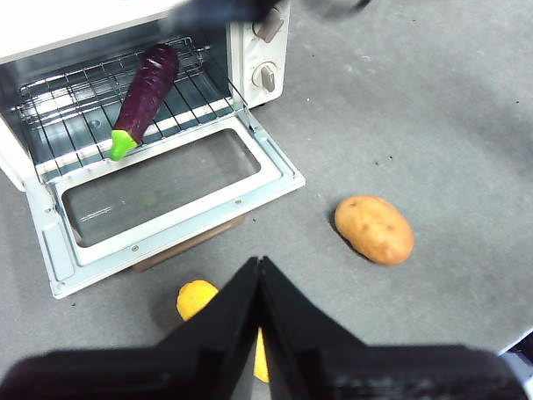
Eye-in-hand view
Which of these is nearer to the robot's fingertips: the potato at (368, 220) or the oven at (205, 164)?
potato
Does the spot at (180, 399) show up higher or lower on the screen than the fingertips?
lower
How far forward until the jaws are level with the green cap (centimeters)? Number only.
31.4
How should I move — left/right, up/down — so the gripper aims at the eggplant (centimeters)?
left 12.7, up 2.5
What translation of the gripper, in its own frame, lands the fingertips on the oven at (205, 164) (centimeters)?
left 7.3, down 8.8, forward 41.6
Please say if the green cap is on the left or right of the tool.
left
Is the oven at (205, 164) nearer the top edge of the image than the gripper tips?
yes
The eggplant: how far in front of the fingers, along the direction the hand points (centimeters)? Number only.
38.8
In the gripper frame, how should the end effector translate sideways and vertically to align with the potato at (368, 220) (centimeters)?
right 11.8, down 11.2
